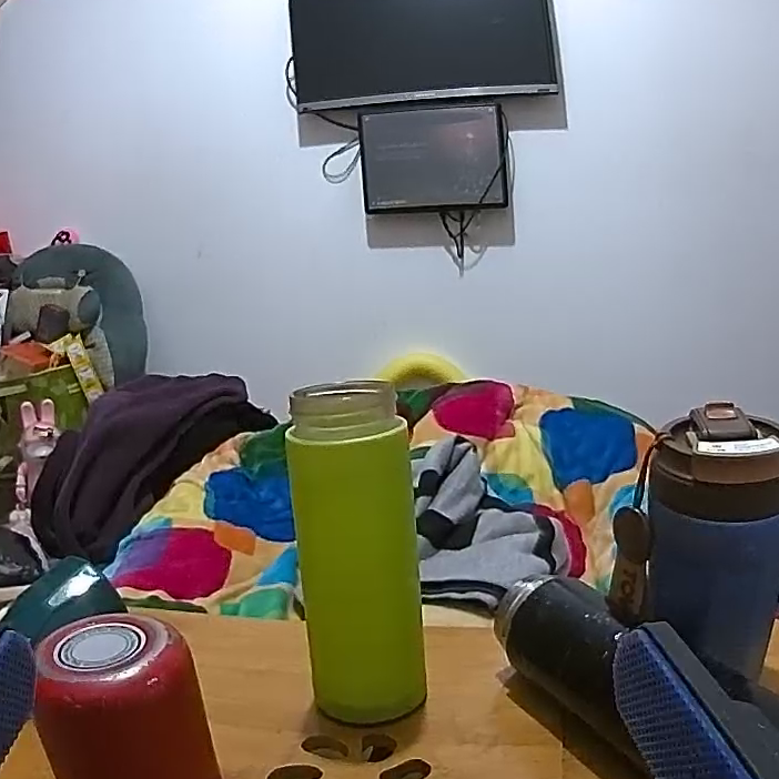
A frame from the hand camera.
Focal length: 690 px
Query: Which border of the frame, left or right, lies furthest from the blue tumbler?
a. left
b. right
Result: a.
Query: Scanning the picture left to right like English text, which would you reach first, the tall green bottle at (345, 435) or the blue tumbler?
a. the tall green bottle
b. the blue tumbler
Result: a.
